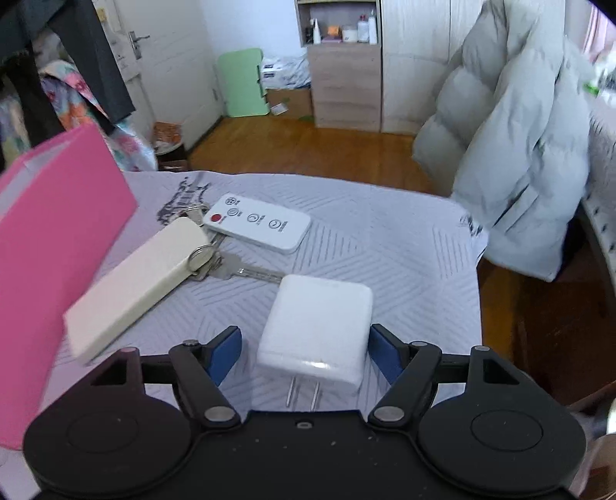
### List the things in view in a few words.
Plug, remote, keys, off-white block, pink object, puffer jacket, gripper, door, cabinet.

### What is the depth value of point x=464, y=265 (inches)?
7

### Estimate depth: the point at x=384, y=239. Use inches.
8

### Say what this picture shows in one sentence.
A black gripper reaches toward a white plug with two metal prongs on a cloth-covered surface, with keys, a small remote and other items nearby.

### Estimate how far from the lens the flat white remote at x=257, y=222 is. Use inches.
9

### Need to know how much deeper the grey puffer jacket at x=511, y=154 is than the pink box at x=57, y=239. Use inches.
9

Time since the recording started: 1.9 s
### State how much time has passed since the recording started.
1.9 seconds have passed since the recording started.

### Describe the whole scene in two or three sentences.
A surface covered with a pale patterned cloth holds a white two-pronged plug, a bunch of keys, a small white remote and an off-white rectangular block, with a bright pink object at the left. The black fingers of a gripper are on either side of the plug. Behind are a wooden floor, a white door, a cabinet and a pale grey puffer jacket hanging on the right.

